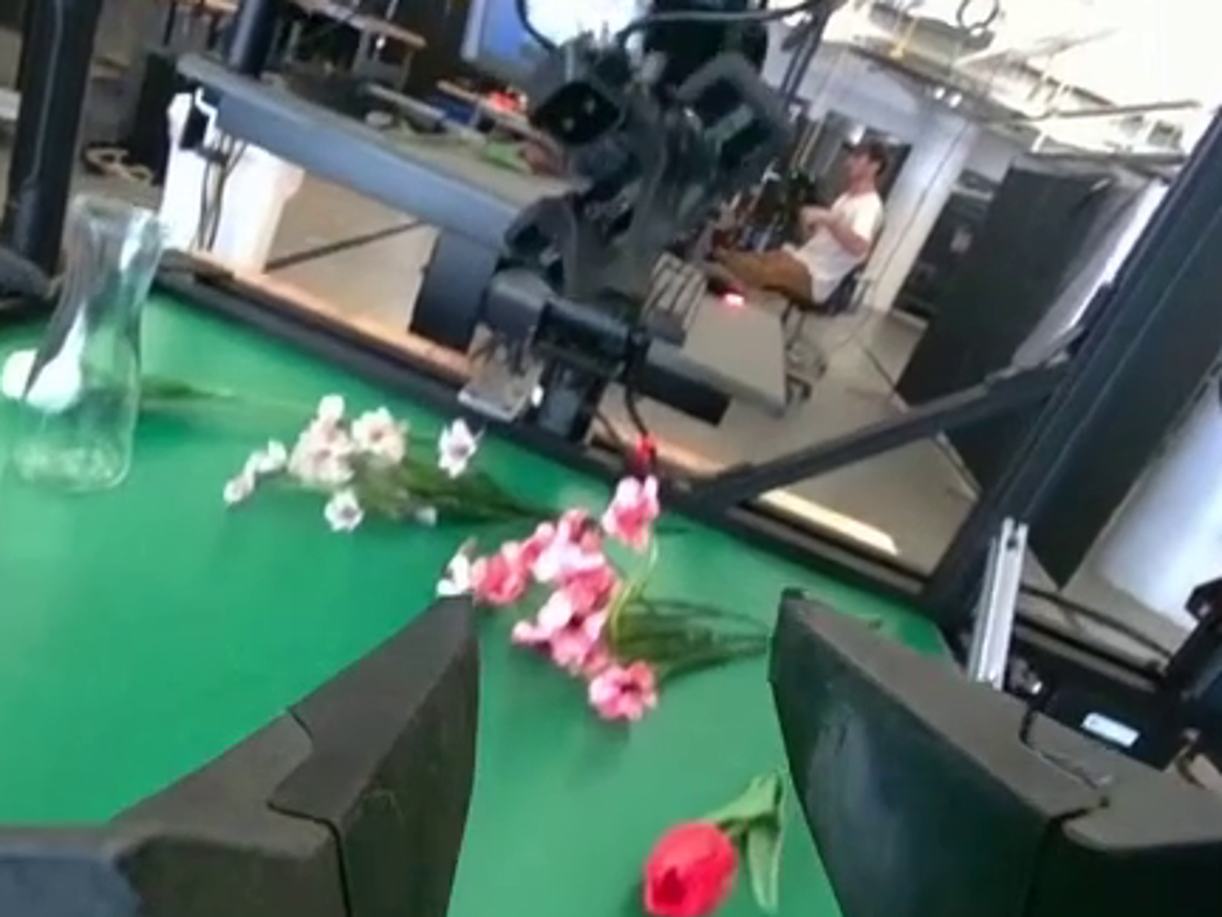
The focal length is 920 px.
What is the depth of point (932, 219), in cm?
506.2
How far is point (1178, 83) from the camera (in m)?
4.438
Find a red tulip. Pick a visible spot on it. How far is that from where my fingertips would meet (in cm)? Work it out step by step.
Where the fingertips would meet: pixel (633, 635), depth ~ 11.0 cm
Red tulip: pixel (688, 875), depth ~ 35.1 cm
Forward = object depth - fingertip depth = 35.1 - 11.0 = 24.1 cm
Right of the fingertips ~ 4.4 cm
Down from the fingertips ~ 13.5 cm
Total distance = sqrt(forward**2 + right**2 + down**2) = sqrt(24.1**2 + 4.4**2 + 13.5**2) = 28.0 cm
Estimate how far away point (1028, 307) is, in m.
4.588
